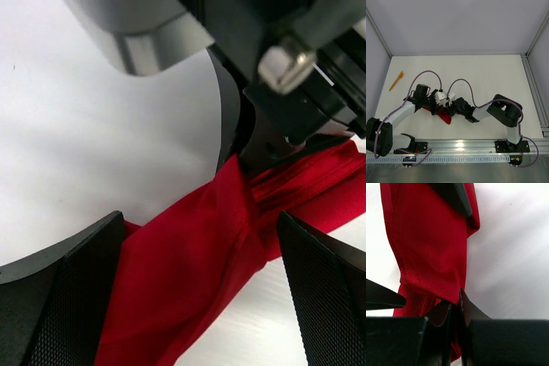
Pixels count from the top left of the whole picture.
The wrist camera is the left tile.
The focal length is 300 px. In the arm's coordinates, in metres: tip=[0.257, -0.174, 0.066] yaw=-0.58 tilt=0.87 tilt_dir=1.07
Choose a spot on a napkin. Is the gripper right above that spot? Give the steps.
Napkin: pixel (190, 258)
Spot straight below the gripper: (203, 216)
Gap right in the image ≈ -0.007 m
Gap up in the image ≈ -0.021 m
Image right, in the arm's axes = (cos(yaw), sin(yaw)) = (cos(-0.58), sin(-0.58)) = (0.836, -0.548)
Image up, in the arm's axes = (-sin(yaw), cos(yaw)) = (0.548, 0.836)
Move = gap right * image right + gap up * image up = -0.007 * (0.836, -0.548) + (-0.021) * (0.548, 0.836) = (-0.017, -0.014) m
Goal = tip + move = (0.257, -0.174) + (-0.017, -0.014) = (0.240, -0.188) m
Length of the move = sqrt((-0.017)^2 + (-0.014)^2) = 0.022 m
Lined up (within 0.02 m)? 0.022 >= 0.02, so no
